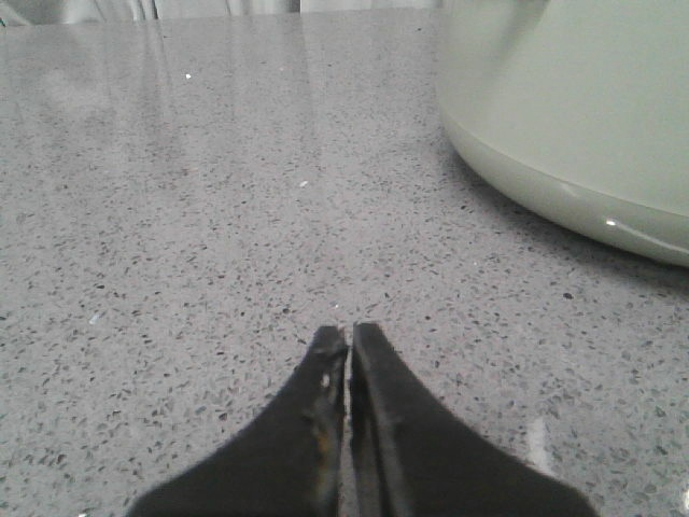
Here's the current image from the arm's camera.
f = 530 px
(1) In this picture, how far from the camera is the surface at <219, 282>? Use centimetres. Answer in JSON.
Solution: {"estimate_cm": 21.0}
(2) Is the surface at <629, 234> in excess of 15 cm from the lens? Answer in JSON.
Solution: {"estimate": true}
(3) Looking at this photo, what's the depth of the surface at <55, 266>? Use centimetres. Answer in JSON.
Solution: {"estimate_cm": 22.1}
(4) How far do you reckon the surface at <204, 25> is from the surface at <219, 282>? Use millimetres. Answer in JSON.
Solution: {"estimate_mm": 436}
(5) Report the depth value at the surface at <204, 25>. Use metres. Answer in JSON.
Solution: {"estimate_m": 0.560}
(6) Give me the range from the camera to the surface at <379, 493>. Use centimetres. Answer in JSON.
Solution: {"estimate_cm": 7.1}
